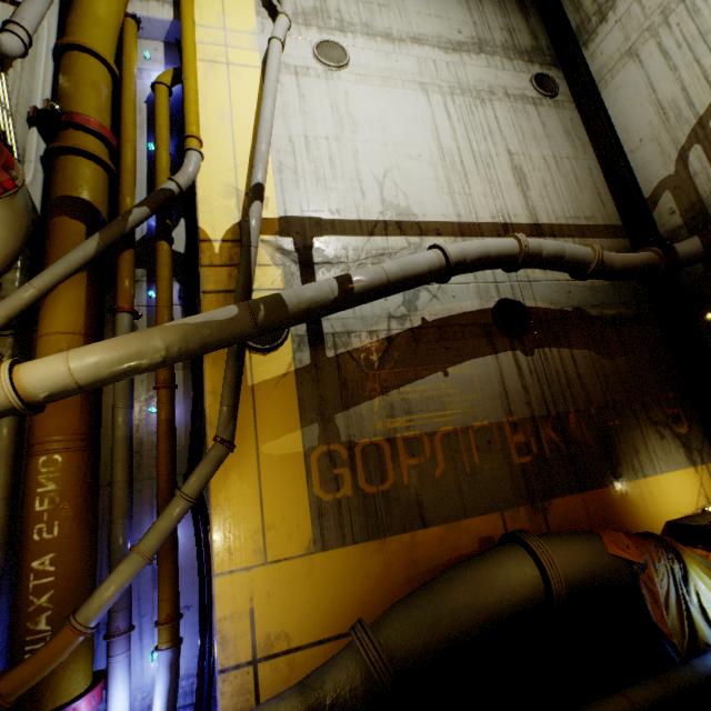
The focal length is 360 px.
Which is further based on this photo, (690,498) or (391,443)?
(690,498)

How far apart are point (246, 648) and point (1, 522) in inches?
127

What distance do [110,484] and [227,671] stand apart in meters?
2.85

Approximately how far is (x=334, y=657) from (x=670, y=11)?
42.5 feet

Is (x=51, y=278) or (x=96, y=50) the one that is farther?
(x=96, y=50)

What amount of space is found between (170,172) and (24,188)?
8.07 feet

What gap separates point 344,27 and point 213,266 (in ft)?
22.6

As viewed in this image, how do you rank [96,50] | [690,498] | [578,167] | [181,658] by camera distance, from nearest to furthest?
[181,658] < [96,50] < [690,498] < [578,167]

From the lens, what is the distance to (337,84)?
7617 mm

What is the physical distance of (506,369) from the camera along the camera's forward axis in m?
6.54

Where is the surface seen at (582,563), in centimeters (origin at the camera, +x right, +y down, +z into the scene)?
(290, 266, 453)

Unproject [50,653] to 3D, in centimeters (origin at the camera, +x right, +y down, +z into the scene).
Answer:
(-305, 298, 355)

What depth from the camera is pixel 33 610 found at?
392cm

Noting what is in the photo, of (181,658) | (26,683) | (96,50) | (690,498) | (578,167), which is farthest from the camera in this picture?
(578,167)

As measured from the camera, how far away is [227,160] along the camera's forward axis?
645cm

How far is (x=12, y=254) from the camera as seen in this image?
15.0ft

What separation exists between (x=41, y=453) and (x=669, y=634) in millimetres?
7961

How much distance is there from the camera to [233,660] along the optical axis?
4.40m

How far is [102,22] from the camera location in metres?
6.39

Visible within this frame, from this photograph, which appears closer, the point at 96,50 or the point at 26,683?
the point at 26,683

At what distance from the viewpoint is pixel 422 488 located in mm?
5559

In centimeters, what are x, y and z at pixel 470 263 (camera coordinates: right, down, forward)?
(181, -145, 561)

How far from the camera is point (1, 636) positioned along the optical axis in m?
4.23
